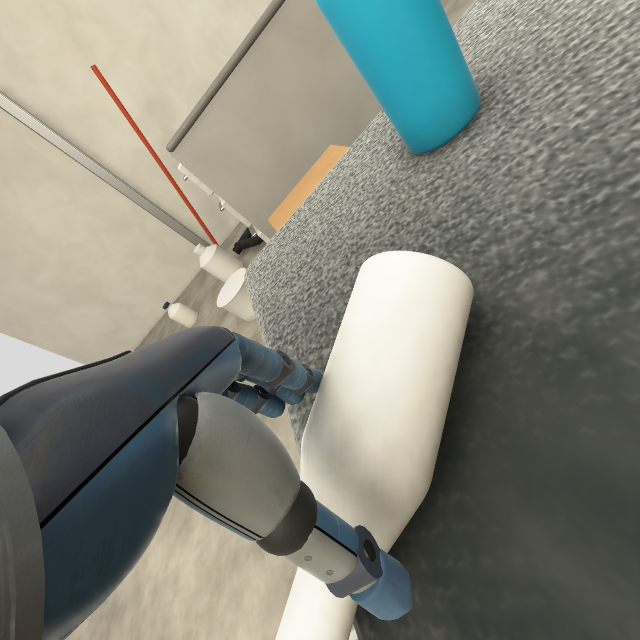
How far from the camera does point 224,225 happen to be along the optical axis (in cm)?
400.0

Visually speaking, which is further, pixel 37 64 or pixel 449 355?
pixel 37 64

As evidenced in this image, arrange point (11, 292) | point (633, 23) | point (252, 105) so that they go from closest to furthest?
point (633, 23) < point (252, 105) < point (11, 292)

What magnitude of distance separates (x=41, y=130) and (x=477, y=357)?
4247 mm

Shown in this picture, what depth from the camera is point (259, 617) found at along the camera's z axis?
1093 millimetres

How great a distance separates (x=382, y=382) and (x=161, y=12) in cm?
424.1

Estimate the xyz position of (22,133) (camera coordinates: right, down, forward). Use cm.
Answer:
(-283.0, -177.4, 300.3)

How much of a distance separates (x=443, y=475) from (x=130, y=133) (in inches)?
165.62

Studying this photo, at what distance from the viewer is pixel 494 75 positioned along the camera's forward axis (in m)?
0.300

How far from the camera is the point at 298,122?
161.6cm

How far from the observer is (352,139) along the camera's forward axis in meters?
1.740

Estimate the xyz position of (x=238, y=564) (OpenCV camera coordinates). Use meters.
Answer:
(-0.328, 0.985, 1.272)

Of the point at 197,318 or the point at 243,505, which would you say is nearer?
the point at 243,505

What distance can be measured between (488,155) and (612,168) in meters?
0.092

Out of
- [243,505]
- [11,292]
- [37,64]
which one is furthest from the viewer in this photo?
[11,292]

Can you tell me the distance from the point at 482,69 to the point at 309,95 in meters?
1.536

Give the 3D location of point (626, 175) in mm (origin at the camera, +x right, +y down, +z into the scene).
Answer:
(163, -77, 168)

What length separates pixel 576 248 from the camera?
0.167m

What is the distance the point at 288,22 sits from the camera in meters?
1.409

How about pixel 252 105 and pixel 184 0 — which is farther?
pixel 184 0

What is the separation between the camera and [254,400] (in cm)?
17.1

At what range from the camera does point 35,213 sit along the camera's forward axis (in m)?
3.333

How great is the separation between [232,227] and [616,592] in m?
4.316
